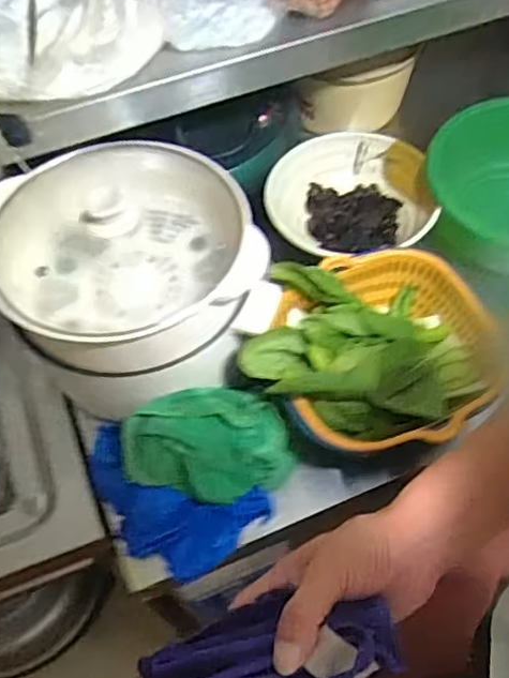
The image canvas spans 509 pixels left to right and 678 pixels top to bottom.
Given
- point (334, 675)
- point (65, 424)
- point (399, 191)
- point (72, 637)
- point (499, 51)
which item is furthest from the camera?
point (72, 637)

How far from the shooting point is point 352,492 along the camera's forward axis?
0.684 meters

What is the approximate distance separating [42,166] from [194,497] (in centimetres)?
37.6

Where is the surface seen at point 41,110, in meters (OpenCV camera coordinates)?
(-0.211, -0.224, 0.716)

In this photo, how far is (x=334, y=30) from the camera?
2.522 feet

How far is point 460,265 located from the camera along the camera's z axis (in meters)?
0.819

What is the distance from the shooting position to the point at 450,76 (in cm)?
107.7

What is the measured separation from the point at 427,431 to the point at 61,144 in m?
0.488

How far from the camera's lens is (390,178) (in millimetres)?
883

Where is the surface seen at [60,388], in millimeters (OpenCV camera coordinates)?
(-220, 59, 767)

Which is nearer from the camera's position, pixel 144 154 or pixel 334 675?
pixel 334 675

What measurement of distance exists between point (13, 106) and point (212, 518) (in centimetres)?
46.6

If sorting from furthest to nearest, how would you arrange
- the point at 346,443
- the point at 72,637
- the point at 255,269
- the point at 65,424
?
the point at 72,637
the point at 65,424
the point at 255,269
the point at 346,443

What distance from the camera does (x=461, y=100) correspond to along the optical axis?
45.03 inches

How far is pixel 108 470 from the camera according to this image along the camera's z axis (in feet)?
2.338

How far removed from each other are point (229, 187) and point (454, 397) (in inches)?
12.83

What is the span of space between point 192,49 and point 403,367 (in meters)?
0.400

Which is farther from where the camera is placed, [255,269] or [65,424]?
[65,424]

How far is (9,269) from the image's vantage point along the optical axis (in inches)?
29.13

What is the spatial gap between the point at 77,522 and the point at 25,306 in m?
0.241

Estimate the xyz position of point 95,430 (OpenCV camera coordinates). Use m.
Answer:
(-0.182, 0.108, 0.765)

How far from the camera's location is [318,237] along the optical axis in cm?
87.4

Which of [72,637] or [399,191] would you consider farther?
[72,637]
